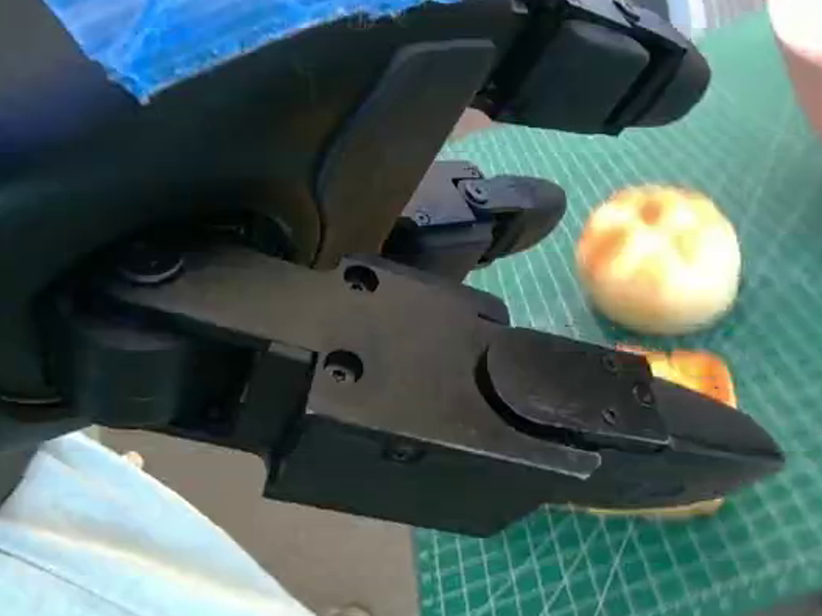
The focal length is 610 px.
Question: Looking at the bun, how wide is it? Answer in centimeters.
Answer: 7.8 cm

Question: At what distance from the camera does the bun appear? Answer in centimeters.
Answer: Roughly 28.1 cm.

